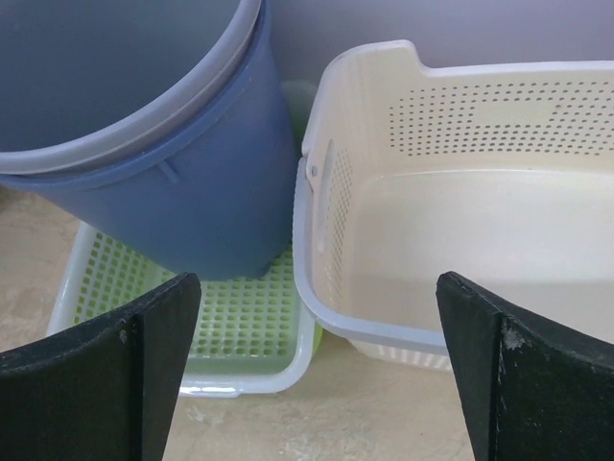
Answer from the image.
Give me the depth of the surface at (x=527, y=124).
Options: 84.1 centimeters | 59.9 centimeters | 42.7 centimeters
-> 42.7 centimeters
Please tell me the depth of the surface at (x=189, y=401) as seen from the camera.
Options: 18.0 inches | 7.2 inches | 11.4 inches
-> 18.0 inches
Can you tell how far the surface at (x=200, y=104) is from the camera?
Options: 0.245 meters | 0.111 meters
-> 0.245 meters
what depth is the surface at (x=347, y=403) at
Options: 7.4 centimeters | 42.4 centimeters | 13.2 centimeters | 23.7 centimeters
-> 42.4 centimeters
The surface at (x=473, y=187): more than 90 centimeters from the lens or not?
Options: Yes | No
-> No
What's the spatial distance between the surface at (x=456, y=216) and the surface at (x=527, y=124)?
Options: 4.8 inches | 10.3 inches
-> 4.8 inches
